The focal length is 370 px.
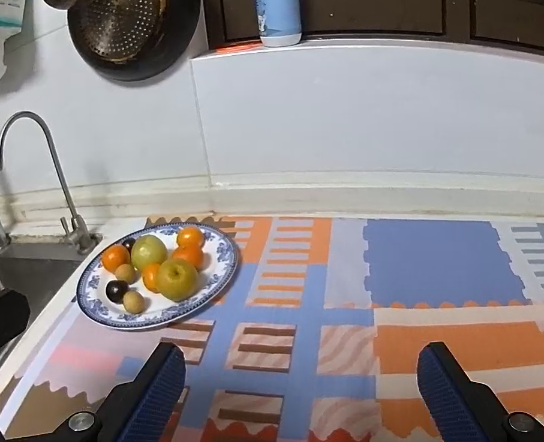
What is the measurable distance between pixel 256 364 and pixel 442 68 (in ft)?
1.40

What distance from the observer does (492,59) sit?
0.40 meters

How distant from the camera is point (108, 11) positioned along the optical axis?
1.377ft

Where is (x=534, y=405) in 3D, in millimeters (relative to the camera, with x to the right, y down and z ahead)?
(221, 155, 226)

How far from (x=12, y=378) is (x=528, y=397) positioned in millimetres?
525

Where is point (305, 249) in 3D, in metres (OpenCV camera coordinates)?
(0.043, 0.037, 0.473)

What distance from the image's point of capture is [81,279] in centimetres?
44.7

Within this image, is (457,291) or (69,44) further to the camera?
(69,44)

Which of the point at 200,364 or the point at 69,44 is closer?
the point at 200,364

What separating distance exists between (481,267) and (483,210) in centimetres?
14.2

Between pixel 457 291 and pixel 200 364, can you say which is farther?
pixel 457 291

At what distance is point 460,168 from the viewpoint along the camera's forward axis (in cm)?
49.3

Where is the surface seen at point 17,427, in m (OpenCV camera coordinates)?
(-0.260, 0.197, 0.260)

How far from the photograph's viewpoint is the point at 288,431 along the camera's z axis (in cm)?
25.6

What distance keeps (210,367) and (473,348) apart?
0.25 meters

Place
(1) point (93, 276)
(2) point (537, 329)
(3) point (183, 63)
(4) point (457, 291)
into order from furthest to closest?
(3) point (183, 63)
(1) point (93, 276)
(4) point (457, 291)
(2) point (537, 329)

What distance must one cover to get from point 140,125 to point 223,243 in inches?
9.58

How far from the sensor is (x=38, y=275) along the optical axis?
53.2 cm

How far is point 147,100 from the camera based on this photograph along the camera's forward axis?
528 mm

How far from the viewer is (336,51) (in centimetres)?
44.7

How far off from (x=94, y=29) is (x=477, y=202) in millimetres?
621

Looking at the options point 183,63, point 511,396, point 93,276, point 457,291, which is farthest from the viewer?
point 183,63

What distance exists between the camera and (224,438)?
0.840 feet
